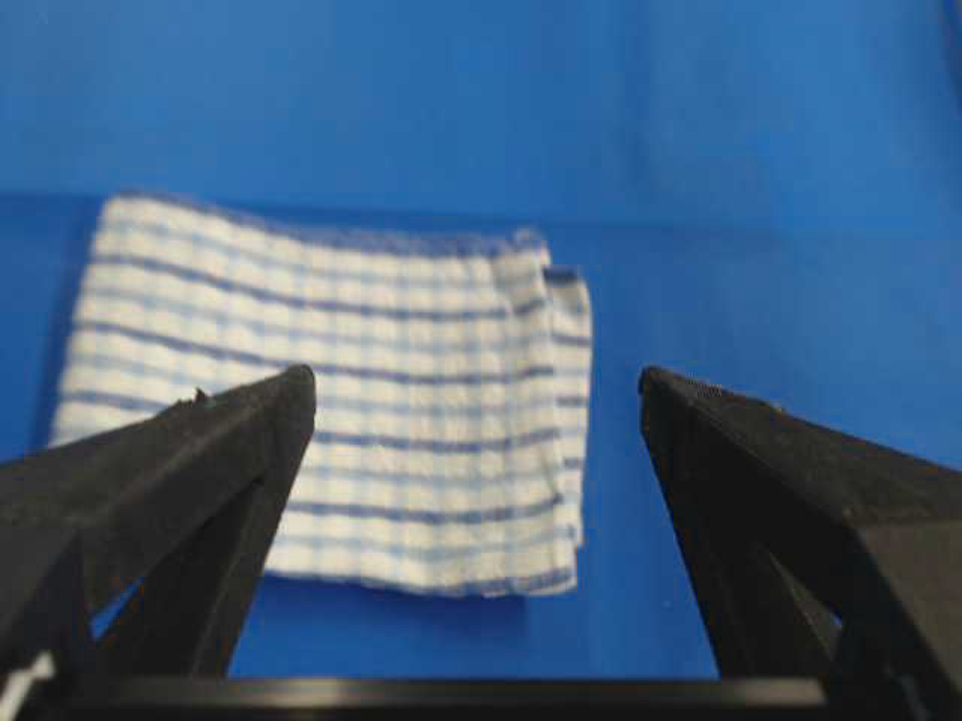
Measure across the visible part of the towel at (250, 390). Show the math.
True size ≈ 18.7 cm
Edges: (62, 374), (586, 421)
Size in pixels = √((586 − 62)² + (421 − 374)²) = 526 px
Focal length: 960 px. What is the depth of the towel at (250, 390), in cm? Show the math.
Distance from the camera = focal length × true size / size in pixels = 960 × 18.7 / 526 = 34.1 cm
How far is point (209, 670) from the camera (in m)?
0.12
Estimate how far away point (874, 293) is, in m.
0.41
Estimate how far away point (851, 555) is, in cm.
8.9
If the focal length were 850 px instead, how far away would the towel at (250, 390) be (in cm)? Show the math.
Distance from the camera = focal length × true size / size in pixels = 850 × 18.7 / 526 = 30.2 cm
